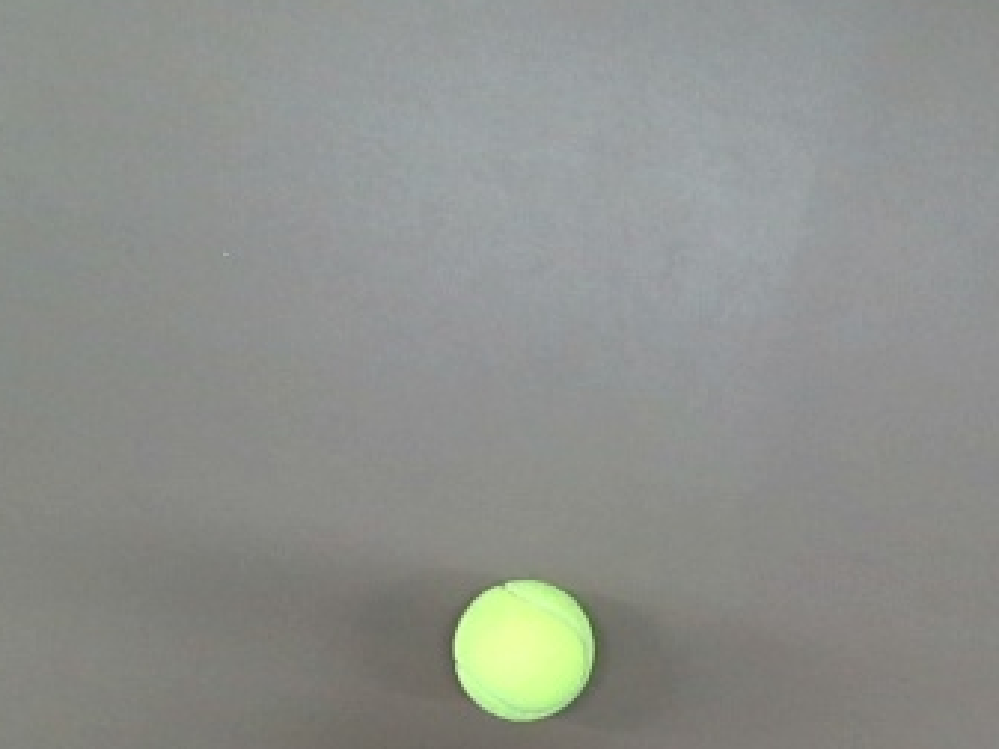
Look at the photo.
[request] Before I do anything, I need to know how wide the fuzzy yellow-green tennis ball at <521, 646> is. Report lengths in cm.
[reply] 6.1
